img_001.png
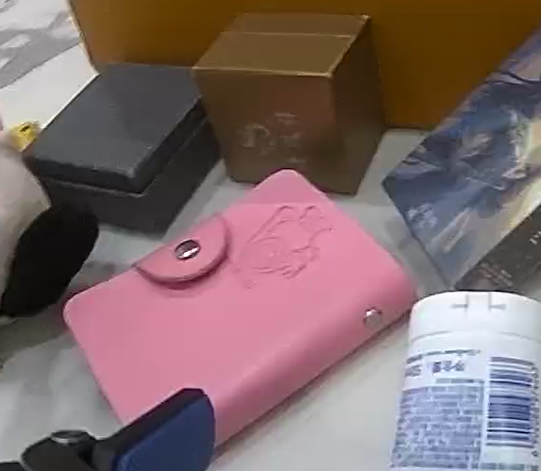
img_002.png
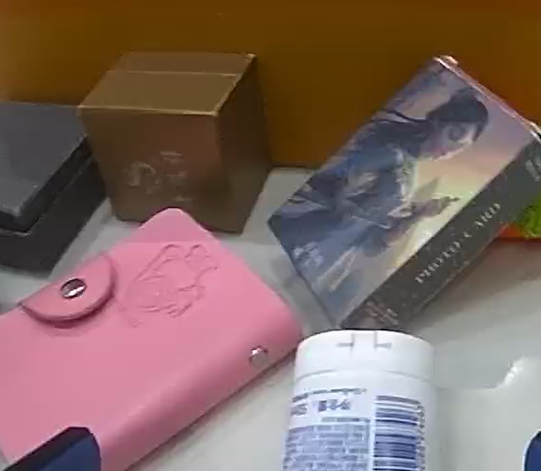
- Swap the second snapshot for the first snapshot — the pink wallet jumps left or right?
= right
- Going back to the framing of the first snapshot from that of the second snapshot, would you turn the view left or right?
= left
